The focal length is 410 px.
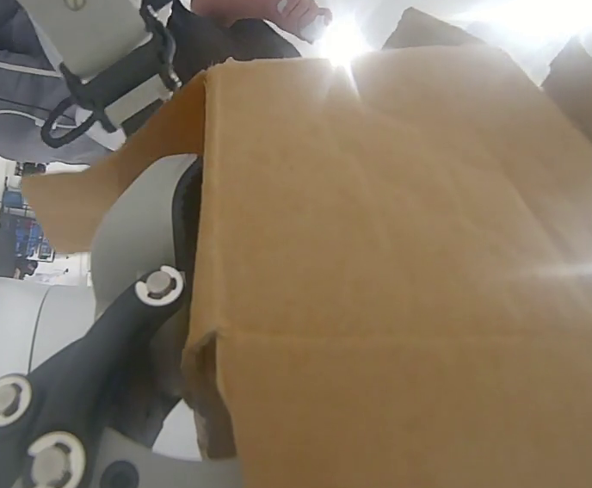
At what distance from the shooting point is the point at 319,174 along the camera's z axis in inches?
3.50

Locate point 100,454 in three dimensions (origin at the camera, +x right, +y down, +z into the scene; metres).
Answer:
(-0.029, 0.032, 0.061)

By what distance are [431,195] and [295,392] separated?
0.049 metres

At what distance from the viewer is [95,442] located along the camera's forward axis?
6.1 centimetres

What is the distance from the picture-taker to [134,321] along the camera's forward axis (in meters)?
0.075

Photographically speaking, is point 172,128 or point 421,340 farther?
point 172,128

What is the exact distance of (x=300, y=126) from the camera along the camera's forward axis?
0.098 m

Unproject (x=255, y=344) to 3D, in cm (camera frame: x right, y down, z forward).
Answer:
(-0.6, 1.5, 6.5)

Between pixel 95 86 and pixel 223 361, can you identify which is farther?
pixel 95 86

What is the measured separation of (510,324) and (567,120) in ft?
0.207

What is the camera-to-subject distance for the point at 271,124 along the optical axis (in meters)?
0.097

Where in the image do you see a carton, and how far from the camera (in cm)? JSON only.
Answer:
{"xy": [452, 301], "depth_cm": 7.4}

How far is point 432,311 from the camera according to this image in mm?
73

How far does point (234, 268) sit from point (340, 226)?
2.2 cm

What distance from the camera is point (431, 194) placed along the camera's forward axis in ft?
0.292

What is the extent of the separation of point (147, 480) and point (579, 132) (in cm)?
11.5

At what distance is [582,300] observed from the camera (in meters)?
0.078

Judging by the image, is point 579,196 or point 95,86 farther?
point 95,86
